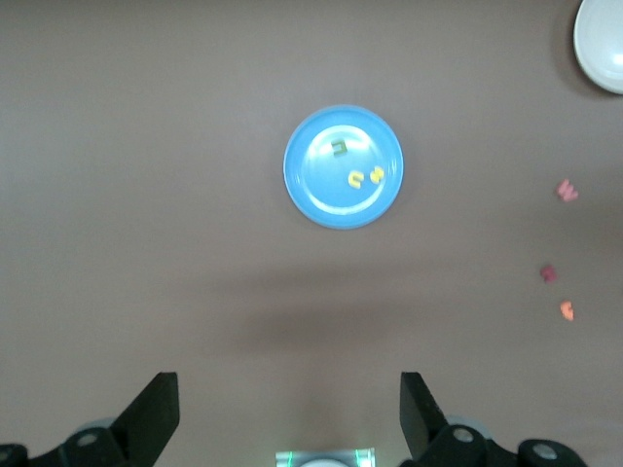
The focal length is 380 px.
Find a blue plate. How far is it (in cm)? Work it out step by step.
Position in the image: (297, 184)
Opposite edges: (343, 106), (343, 229)
Apparent span = 229 − 106 = 123 px
Real span ≈ 20.0 cm
Distance from the camera = focal length × real span / apparent span = 380 × 20.0 / 123 = 61.8 cm
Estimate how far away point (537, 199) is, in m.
0.65
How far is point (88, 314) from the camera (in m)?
0.69
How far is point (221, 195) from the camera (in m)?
0.66
